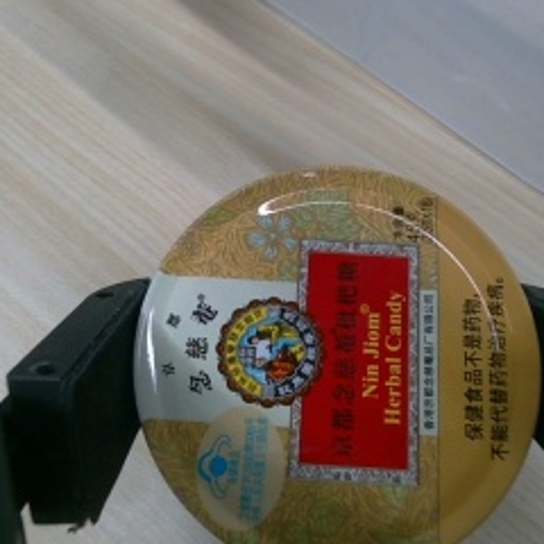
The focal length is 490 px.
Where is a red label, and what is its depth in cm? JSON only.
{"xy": [354, 425], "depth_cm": 7.6}
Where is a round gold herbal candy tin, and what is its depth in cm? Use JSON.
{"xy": [336, 350], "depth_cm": 7.8}
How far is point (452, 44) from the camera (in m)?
0.16
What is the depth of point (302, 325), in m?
0.08
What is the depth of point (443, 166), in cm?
15.0
